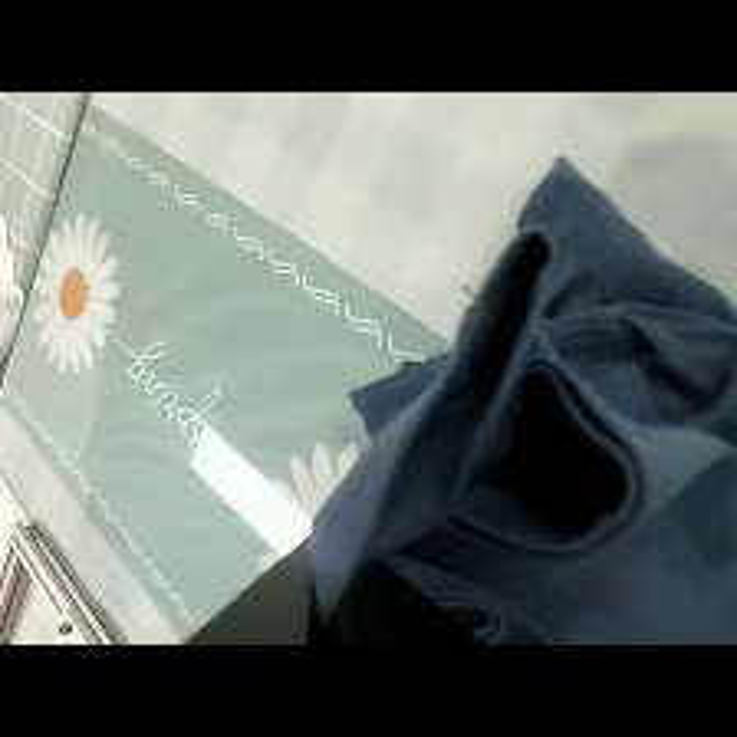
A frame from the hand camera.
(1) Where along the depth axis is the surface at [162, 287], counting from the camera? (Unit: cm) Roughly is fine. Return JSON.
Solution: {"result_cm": 51}
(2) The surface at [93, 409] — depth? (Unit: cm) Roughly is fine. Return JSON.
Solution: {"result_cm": 58}
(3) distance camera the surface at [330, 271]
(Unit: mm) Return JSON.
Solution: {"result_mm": 406}
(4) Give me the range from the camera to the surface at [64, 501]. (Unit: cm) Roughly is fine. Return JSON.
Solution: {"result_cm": 62}
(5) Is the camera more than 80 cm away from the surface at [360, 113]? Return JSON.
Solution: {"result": false}
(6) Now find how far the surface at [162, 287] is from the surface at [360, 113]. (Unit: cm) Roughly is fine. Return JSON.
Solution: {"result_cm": 19}
